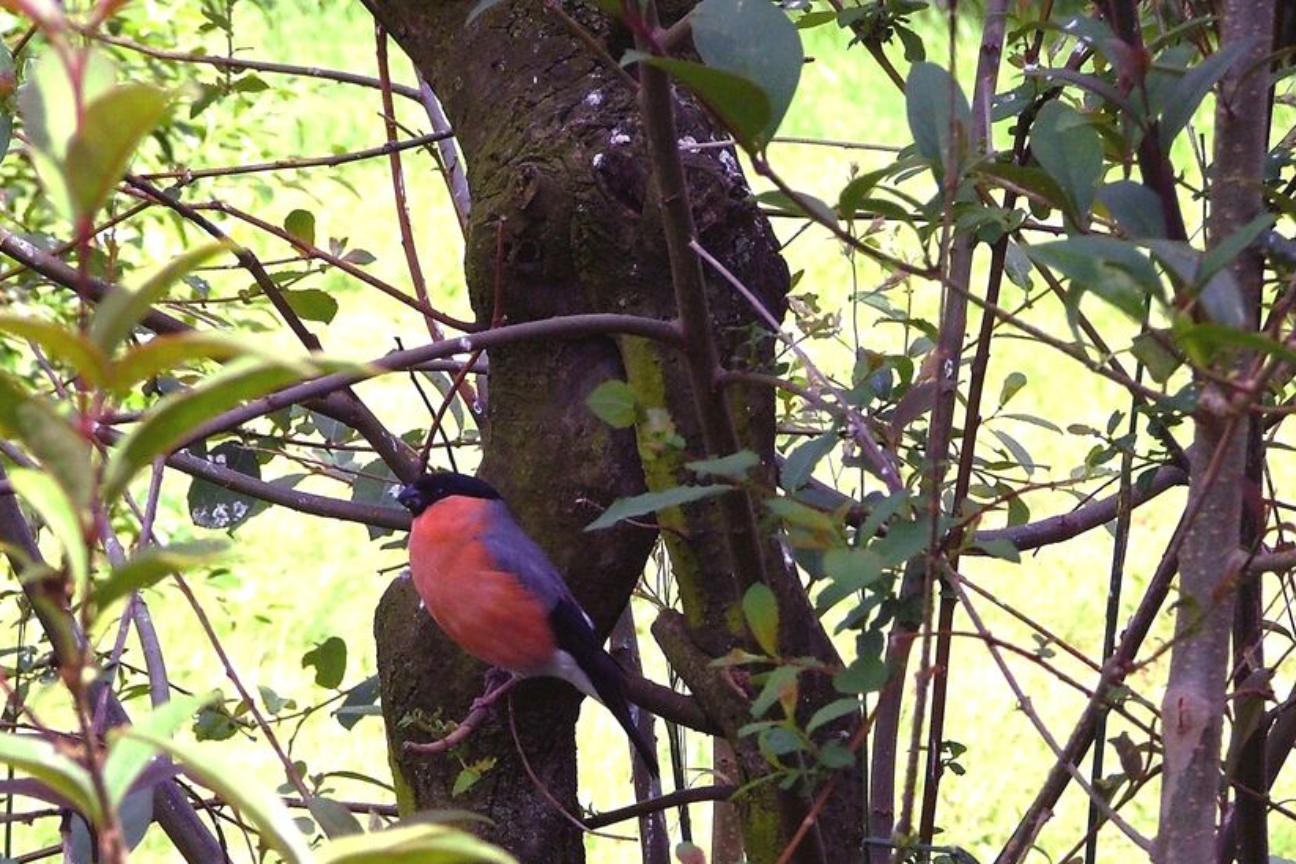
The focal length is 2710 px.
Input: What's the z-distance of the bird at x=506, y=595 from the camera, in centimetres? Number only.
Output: 105.8
